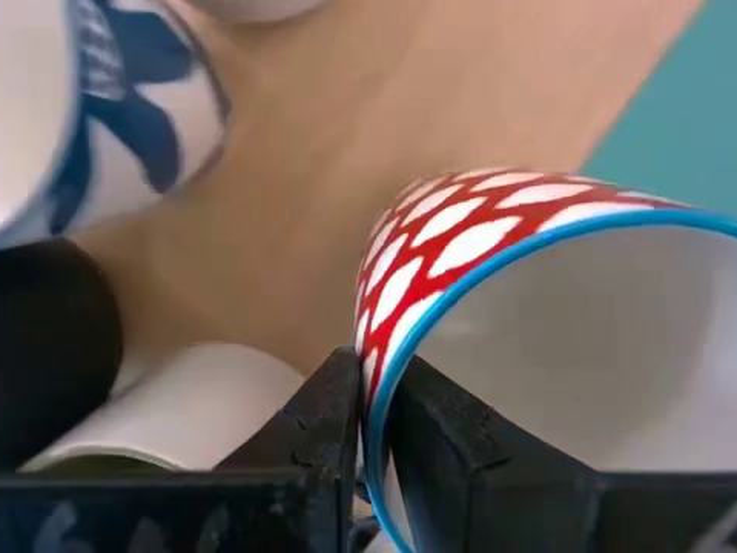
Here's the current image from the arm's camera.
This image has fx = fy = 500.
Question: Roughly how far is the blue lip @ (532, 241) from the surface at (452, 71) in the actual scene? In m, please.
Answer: approximately 0.126 m

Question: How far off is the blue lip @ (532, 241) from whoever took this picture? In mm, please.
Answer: approximately 78 mm

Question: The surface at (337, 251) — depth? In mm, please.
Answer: approximately 200 mm

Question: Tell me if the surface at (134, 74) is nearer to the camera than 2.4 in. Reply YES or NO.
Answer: NO

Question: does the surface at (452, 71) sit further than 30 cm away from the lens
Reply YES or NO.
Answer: NO

